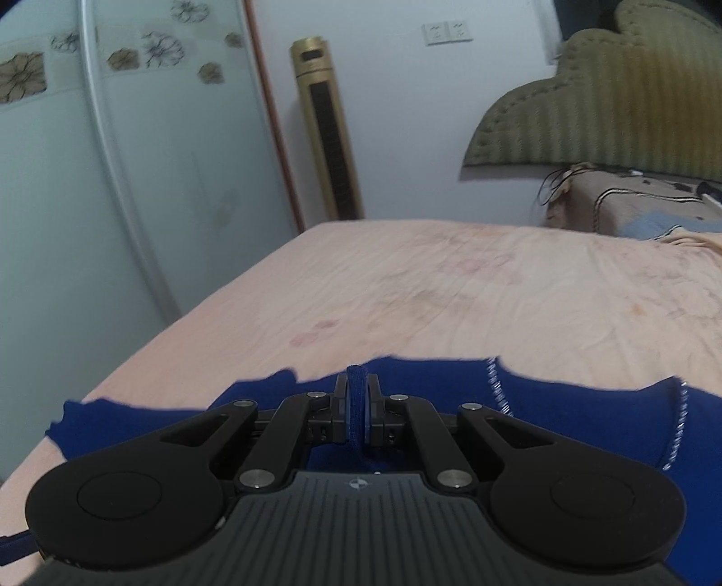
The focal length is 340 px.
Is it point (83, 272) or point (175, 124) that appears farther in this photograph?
point (175, 124)

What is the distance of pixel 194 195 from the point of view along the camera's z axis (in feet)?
3.003

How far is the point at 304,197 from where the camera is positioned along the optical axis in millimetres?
1454

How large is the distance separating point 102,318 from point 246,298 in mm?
509

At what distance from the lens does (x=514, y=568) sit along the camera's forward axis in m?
0.034

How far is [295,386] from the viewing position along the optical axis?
11.40 inches

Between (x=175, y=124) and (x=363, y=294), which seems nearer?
(x=363, y=294)

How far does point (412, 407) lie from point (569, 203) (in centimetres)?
117.0

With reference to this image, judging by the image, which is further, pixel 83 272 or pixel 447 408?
pixel 83 272

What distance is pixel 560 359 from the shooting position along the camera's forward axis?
25.8 cm

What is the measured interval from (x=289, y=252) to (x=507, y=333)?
0.408 metres

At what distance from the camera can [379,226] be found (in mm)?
626

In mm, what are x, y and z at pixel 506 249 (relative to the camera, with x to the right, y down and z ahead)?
(217, -78, 455)

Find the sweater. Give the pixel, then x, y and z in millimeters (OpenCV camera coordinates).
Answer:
[433, 388], at (60, 69, 256)

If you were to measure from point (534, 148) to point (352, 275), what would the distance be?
101.4 centimetres

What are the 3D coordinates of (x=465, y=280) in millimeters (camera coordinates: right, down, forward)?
(132, -27, 400)

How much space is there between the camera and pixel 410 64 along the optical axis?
1025mm

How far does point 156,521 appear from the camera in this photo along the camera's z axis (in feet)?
0.130
